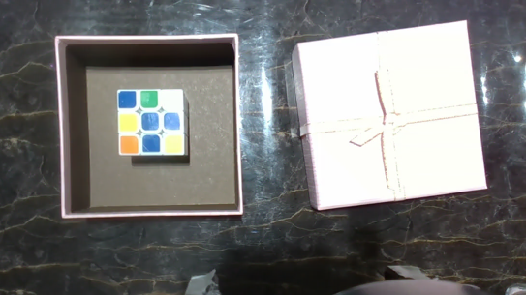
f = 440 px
> If a camera's view just spans the cube located at (152, 109), would the box located at (388, 116) at that same distance fit inside it too?
no
> Should the robot plan a wider path for the box located at (388, 116) than for the cube located at (152, 109)?
yes
> Imagine wiping the image blank with a sideways stroke beginning at the right border. Does the cube located at (152, 109) vanish ahead of the centre point?
no
> From which side should air be blown at the box located at (388, 116) to move it toward the photo's middle, left or right?
right
> If the camera turned toward the box located at (388, 116) and badly overshot, from which edge of the view would the box located at (388, 116) leave, left or right?
left
